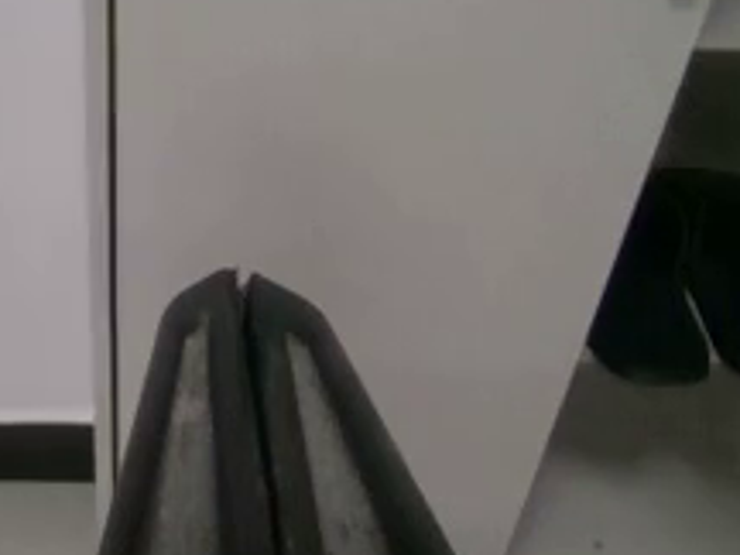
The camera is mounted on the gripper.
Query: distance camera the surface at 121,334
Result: Roughly 22.8 inches.
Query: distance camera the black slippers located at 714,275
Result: Roughly 32.5 inches.
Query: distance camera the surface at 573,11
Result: Roughly 20.6 inches.
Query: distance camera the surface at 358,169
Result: Roughly 21.7 inches.
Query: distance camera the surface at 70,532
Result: Roughly 39.9 inches.
